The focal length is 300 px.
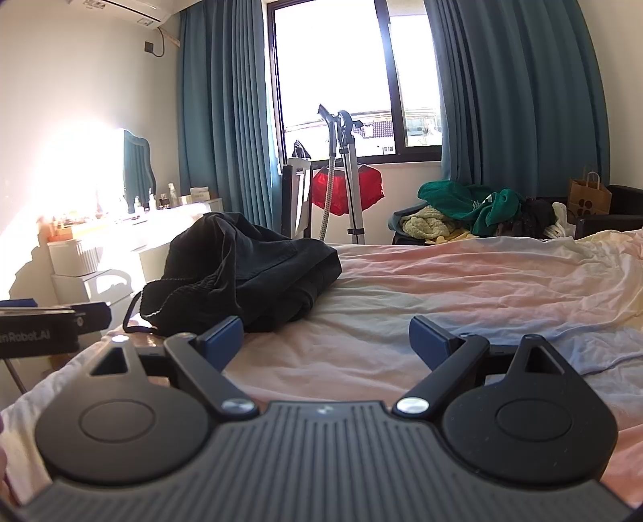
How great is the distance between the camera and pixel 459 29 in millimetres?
1364

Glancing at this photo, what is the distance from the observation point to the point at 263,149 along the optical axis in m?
1.899

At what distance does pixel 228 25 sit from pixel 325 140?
1.229 meters

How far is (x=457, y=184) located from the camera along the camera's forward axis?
1574mm

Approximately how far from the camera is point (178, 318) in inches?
15.70

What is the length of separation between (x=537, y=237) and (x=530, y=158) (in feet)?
2.098

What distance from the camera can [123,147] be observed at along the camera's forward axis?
1463mm

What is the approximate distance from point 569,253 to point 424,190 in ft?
3.629

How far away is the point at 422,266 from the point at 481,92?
148.3cm

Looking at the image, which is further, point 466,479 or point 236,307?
point 236,307

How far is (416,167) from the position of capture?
1836 mm

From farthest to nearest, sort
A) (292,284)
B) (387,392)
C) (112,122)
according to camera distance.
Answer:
(112,122)
(292,284)
(387,392)

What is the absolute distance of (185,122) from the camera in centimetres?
197.0

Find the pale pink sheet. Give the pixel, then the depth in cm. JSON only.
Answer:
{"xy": [463, 281], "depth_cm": 56.3}

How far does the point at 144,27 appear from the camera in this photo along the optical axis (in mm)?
1418

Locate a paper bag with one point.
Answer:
(589, 196)

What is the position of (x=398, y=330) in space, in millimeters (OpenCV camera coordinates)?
(110, 124, 440)

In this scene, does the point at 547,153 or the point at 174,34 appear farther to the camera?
the point at 174,34

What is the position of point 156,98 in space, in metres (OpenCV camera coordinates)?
(-1.249, -1.109, 1.733)
